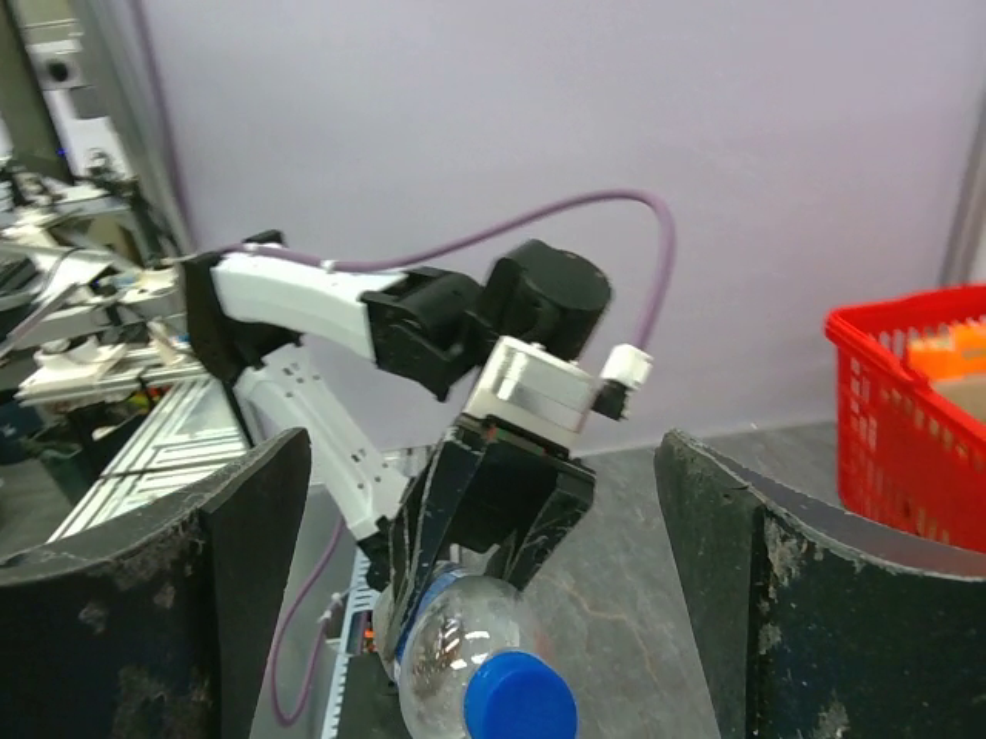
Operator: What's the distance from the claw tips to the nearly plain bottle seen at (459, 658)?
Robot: about 10.5 cm
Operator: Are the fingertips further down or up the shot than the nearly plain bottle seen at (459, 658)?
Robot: up
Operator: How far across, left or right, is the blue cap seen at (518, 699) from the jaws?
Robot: right 0.9 cm
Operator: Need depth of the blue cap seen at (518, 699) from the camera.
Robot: about 16.9 cm
